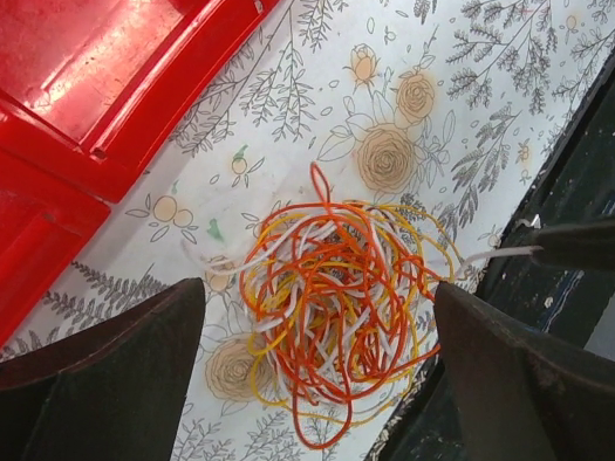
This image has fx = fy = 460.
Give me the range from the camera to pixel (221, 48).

7.6 in

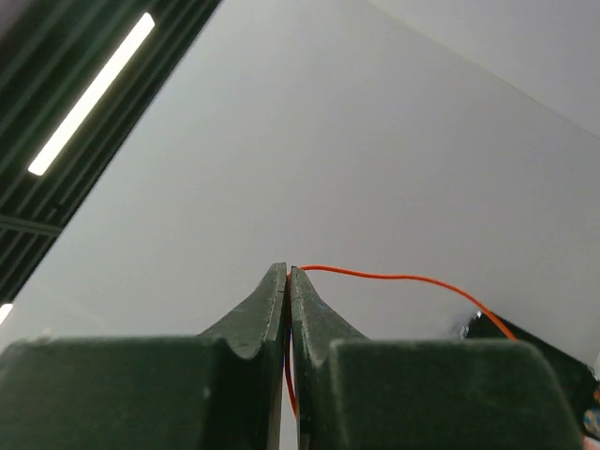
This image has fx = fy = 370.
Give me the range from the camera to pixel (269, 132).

28.2 in

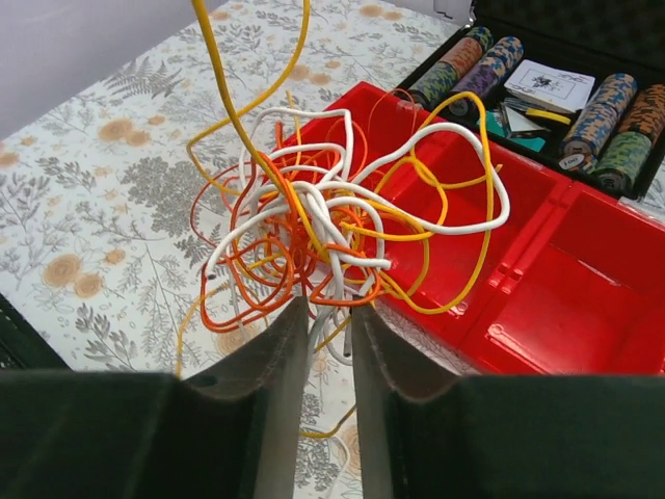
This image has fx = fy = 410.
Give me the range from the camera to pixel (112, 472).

1.2 in

